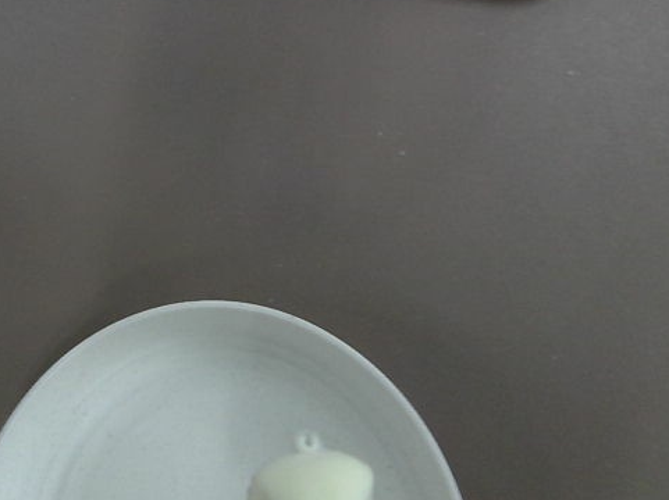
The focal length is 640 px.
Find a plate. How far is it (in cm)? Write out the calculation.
Pixel: (143, 434)
Endpoints: (10, 418), (419, 418)
Span in the image = 419 - 10 = 409 px
True span ~ 16.7 cm
Depth = focal length * true span / span in the image = 640 * 16.7 / 409 = 26.1 cm
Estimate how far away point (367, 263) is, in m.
0.29
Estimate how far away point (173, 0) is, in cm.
36.0
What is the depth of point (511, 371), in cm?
27.1
